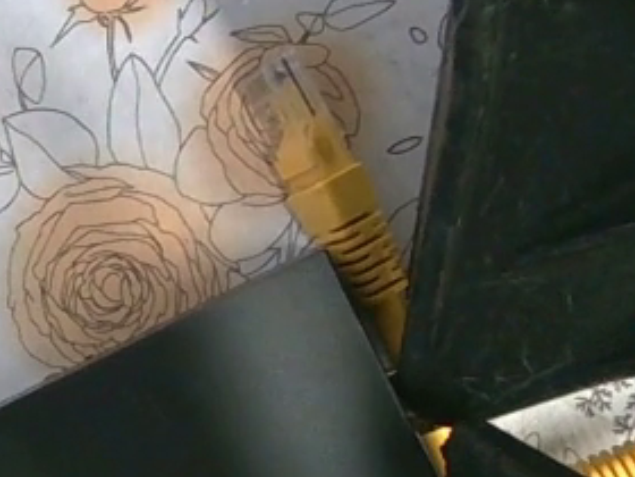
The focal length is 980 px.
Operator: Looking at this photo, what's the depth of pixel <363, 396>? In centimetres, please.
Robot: 14.7 centimetres.
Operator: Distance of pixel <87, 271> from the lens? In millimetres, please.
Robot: 170 millimetres.
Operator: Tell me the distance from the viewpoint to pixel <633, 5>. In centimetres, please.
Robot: 10.4 centimetres.
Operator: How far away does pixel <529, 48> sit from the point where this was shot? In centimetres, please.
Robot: 10.8 centimetres.
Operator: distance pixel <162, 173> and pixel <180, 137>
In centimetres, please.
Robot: 0.7 centimetres.
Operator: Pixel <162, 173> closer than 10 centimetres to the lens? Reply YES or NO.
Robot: NO.
